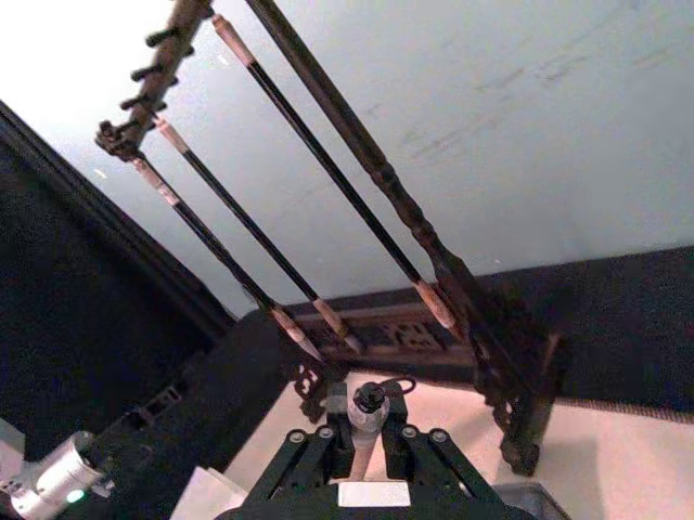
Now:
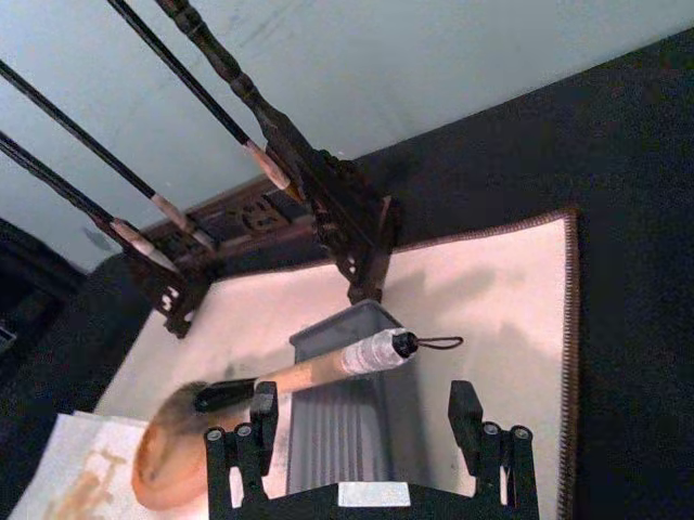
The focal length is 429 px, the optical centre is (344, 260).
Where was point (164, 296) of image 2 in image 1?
[304, 380]
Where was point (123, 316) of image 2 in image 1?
[261, 378]
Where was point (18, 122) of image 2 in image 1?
[210, 195]
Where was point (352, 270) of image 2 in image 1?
[509, 421]
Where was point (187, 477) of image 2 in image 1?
out of view
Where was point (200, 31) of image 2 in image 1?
[392, 186]
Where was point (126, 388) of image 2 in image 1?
[256, 459]
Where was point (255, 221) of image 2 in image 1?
[407, 339]
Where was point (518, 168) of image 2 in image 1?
out of view
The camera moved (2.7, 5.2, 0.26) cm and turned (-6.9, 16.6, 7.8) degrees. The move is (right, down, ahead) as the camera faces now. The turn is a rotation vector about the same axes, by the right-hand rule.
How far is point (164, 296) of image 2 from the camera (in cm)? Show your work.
Match in image 1: (304, 380)
Lens distortion: small
Without the rotation = (304, 380) rotated by (6.9, -16.6, -7.8) degrees = (189, 345)
Parallax in y = 345 - 296 = 49 px
Pixels from centre = 345 - 260 = 85 px
Depth = (focal length * move down - pixels from centre * move ahead) / parallax = (429 * 5.2 - 85 * 0.26) / 49 = (2230.8 - 22.1) / 49 = 2208.7 / 49 = 45.1 cm
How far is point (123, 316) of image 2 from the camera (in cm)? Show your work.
Match in image 1: (261, 378)
Lens distortion: small
Without the rotation = (261, 378) rotated by (6.9, -16.6, -7.8) degrees = (140, 352)
Parallax in y = 352 - 316 = 36 px
Pixels from centre = 352 - 260 = 92 px
Depth = (focal length * move down - pixels from centre * move ahead) / parallax = (429 * 5.2 - 92 * 0.26) / 36 = (2230.8 - 23.92) / 36 = 2206.88 / 36 = 61.3 cm
